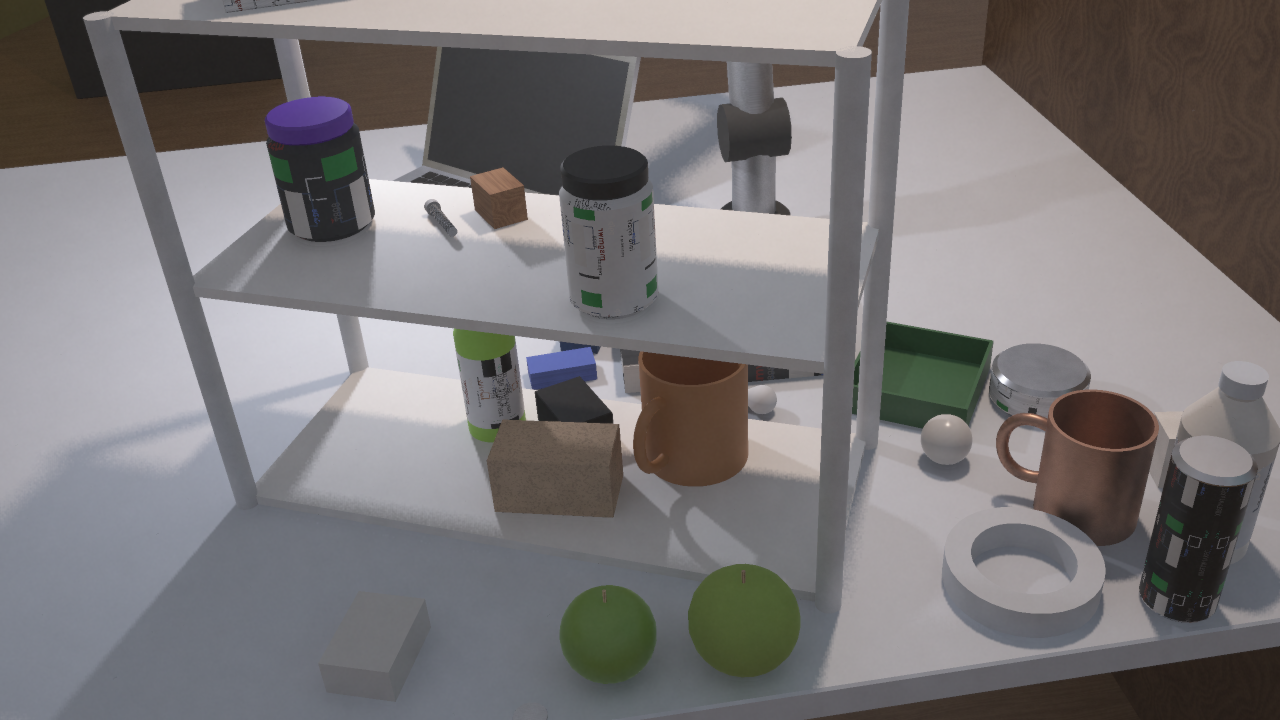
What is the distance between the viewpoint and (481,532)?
0.960 m

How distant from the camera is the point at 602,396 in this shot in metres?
1.125

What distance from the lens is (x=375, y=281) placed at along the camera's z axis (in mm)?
892

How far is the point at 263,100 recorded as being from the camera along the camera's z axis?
365.4cm

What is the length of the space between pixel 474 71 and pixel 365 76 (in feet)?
8.019

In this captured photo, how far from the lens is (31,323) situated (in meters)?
1.299

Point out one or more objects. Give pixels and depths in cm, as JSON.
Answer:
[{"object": "bulb", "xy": [761, 399], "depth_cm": 107.1}, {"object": "mug", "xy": [691, 419], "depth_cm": 95.5}]

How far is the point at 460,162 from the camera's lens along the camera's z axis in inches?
60.16

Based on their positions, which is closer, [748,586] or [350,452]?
[748,586]

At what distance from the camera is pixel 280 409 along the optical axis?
1136 mm

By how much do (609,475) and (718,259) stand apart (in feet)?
0.633

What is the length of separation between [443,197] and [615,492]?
0.947 feet

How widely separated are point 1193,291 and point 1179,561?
495 mm

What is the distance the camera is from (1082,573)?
0.865m

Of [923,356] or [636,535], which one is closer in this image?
[636,535]

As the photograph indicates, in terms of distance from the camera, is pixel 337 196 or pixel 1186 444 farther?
pixel 337 196

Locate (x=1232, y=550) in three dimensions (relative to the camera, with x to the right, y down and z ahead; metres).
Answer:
(0.408, 0.131, 0.817)

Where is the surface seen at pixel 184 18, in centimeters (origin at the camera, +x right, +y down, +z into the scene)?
(-29.7, -22.2, 77.4)
